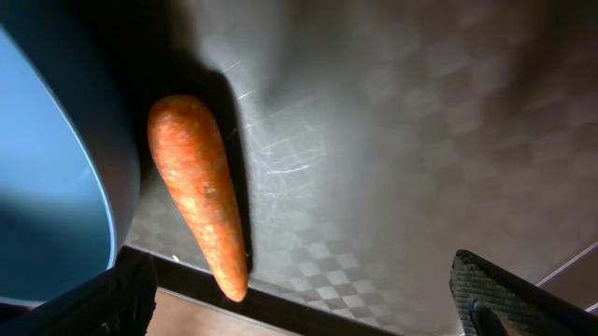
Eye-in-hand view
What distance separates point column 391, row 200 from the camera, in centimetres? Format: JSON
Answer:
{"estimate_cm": 14.3}
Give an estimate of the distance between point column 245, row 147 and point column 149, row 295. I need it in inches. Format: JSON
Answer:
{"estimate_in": 2.8}
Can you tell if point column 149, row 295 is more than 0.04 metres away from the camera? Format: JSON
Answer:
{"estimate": true}
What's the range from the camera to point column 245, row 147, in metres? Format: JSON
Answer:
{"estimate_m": 0.140}
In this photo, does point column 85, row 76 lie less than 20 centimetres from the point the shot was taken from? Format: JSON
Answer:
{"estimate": true}
